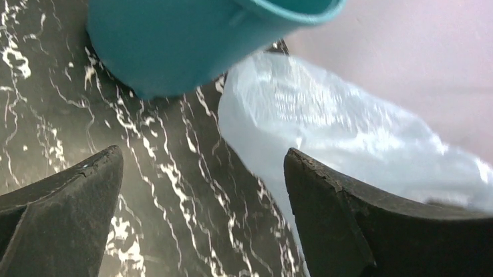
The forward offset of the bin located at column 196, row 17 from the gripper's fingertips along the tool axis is 5 inches.
